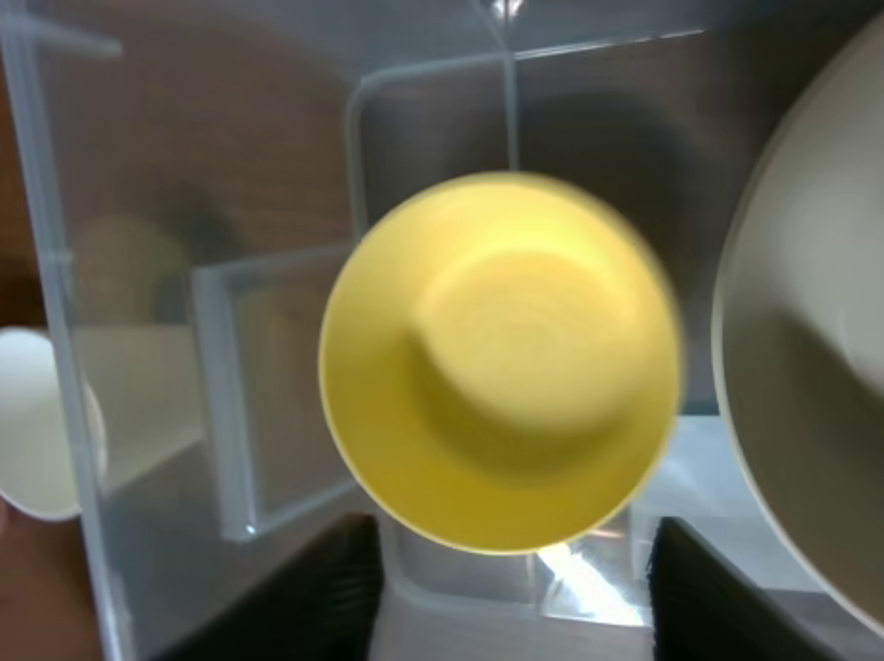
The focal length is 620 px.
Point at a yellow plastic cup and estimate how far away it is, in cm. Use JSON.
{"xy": [502, 340], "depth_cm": 21.0}
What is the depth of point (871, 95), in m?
0.16
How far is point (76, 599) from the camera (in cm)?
37.7
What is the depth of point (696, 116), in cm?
22.7
